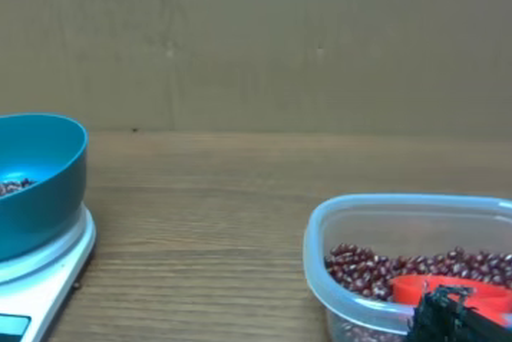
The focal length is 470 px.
Question: How much more forward travel do the fingers need to be level with the orange scoop located at (489, 298)? Use a full sentence.
Answer: To be level with the orange scoop located at (489, 298), the gripper must still advance 14.1 centimetres.

Question: Sideways, where's the bowl located at (15, 147) compared to the fingertips? Use a full sentence.
Answer: Relative to the jaws, the side-to-side position of the bowl located at (15, 147) is 17.4 centimetres to the left.

Question: How far are the pincers' tips from the white scale located at (12, 292)? Use a full sentence.
Answer: The distance separating the white scale located at (12, 292) from the fingertips is 29.4 centimetres.

Question: Looking at the gripper, is the orange scoop located at (489, 298) off to its left or its right? Use a full sentence.
Answer: For alignment with the orange scoop located at (489, 298), the direction of travel is right.

